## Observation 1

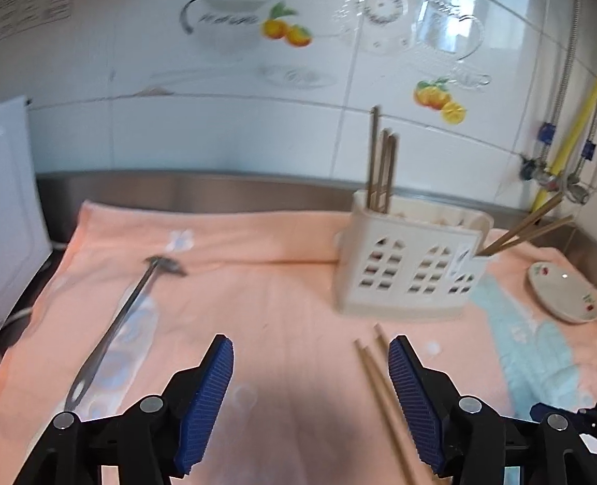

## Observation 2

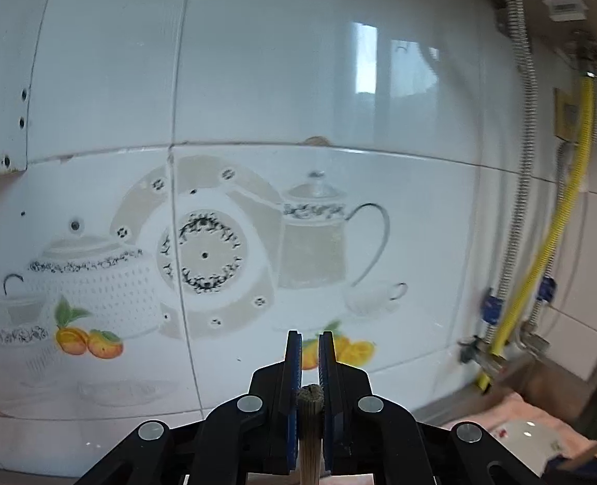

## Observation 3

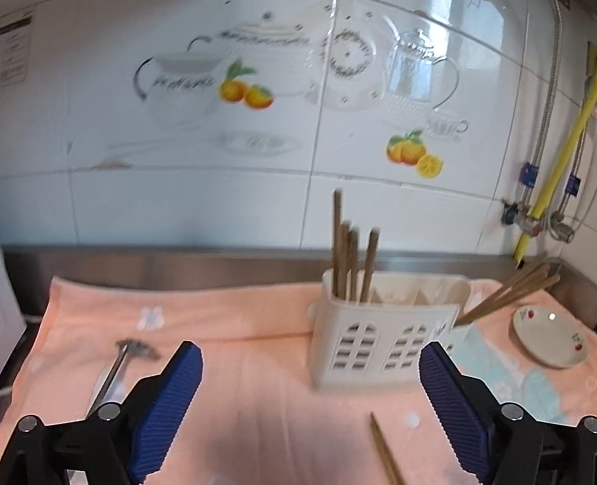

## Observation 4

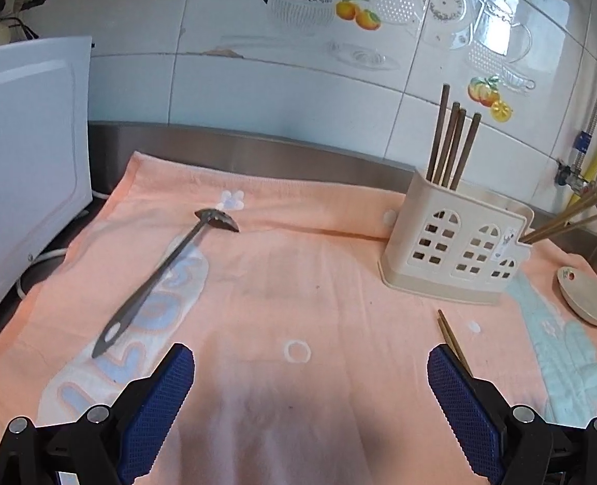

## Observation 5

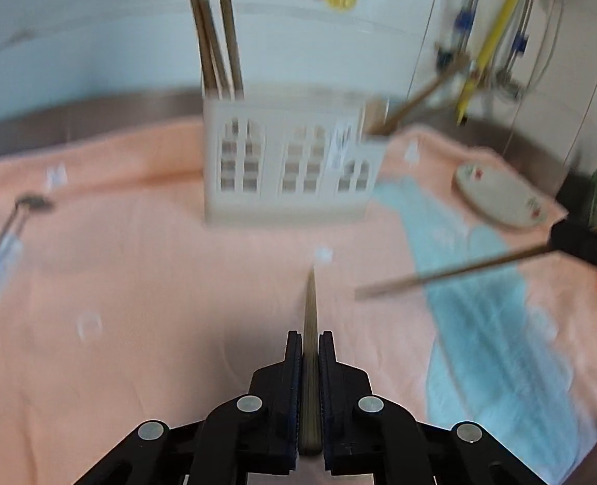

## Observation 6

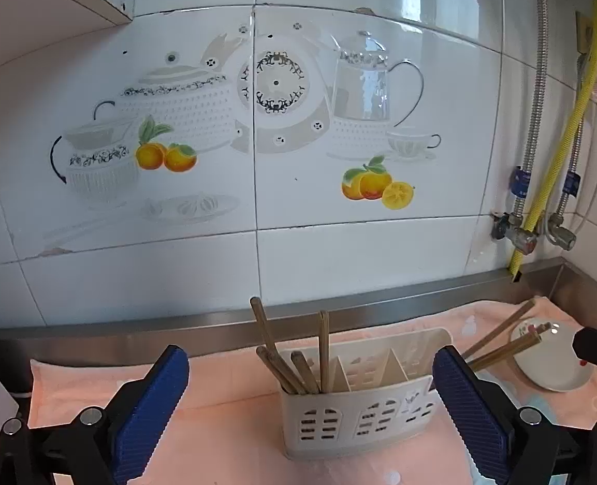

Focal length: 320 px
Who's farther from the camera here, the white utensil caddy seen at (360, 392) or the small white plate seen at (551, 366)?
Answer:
The small white plate, by depth.
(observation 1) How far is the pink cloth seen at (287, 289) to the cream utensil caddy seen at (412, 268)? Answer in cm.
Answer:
They're about 16.1 centimetres apart.
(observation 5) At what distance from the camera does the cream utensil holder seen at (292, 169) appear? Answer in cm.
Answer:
30.7 centimetres, roughly.
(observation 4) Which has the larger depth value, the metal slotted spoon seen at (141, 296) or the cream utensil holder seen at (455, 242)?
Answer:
That's the cream utensil holder.
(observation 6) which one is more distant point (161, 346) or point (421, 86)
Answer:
My answer is point (161, 346).
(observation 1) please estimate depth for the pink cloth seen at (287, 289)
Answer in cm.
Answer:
I'd say 41.2 centimetres.
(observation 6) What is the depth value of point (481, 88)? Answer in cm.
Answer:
It's 33.8 centimetres away.
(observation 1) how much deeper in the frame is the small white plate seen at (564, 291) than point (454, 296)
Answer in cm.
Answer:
Close to 9.6 centimetres.
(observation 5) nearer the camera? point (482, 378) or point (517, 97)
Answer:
Should be point (482, 378).
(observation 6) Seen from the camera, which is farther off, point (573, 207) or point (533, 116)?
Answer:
Point (573, 207) is the more distant one.
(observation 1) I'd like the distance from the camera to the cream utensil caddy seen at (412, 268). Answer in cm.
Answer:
Roughly 34.7 centimetres.
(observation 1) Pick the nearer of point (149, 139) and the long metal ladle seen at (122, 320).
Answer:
The long metal ladle seen at (122, 320) is closer.
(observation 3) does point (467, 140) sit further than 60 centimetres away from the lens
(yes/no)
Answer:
No.
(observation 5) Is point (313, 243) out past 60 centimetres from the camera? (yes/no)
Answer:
No.
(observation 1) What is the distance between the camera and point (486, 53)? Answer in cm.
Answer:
It's roughly 37.2 centimetres from the lens.
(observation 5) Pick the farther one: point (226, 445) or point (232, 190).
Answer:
Probably point (232, 190).
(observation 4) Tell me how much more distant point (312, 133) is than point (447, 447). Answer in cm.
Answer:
Approximately 24.1 centimetres.
